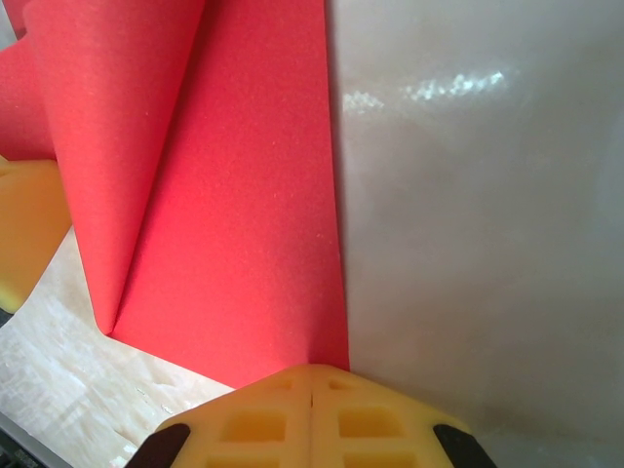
Looking at this photo, what's the depth of the spot at (6, 239), in centimetres? Digits only.
=> 9.0
Which sits closer to the camera, the spot at (51, 320) or the spot at (415, 252), in this frame?
=> spot at (415, 252)
The spot at (412, 139) is how far from the camera, in centimetres? Digits only.
=> 5.9
the depth at the spot at (417, 365), in centimetres? Digits only.
=> 7.5
